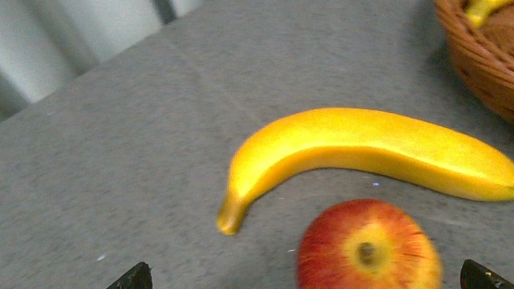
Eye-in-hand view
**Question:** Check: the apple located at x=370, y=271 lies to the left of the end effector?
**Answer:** No.

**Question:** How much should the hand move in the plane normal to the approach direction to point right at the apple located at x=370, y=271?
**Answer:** Go 3.7 cm to the right and 4.3 cm down.

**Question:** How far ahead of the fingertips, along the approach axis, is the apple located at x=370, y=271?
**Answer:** About 4.5 cm along the axis.

